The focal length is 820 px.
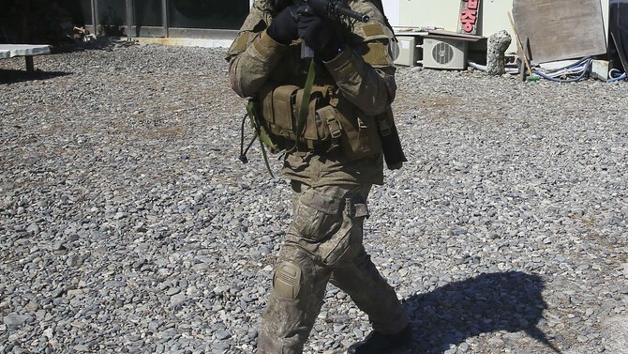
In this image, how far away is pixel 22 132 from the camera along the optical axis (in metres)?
8.19

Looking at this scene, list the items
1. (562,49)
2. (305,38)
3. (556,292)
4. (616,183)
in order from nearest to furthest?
(305,38), (556,292), (616,183), (562,49)

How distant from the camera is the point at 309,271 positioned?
10.0ft

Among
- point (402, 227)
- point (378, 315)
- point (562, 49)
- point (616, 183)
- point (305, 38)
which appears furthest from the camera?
point (562, 49)

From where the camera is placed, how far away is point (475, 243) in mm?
4864

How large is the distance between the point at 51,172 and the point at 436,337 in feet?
13.2

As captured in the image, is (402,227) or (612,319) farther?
(402,227)

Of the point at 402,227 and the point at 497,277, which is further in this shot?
the point at 402,227

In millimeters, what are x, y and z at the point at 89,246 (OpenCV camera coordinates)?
(-1312, 405, 4980)

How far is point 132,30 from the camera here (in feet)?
53.8

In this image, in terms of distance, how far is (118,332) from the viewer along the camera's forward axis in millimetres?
3879

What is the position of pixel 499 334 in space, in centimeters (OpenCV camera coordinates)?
(84, 72, 372)

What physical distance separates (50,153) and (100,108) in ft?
7.25

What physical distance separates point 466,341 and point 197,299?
1.37 meters

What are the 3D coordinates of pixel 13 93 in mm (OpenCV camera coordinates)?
(-3706, -1039, 10523)

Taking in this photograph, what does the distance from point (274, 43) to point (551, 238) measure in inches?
106

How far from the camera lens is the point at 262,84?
3125 mm

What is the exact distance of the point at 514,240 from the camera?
16.1ft

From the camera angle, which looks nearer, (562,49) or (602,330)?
(602,330)

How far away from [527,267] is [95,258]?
2.43m

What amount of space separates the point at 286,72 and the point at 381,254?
186cm

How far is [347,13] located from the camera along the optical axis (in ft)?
9.07

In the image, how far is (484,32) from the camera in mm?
12576
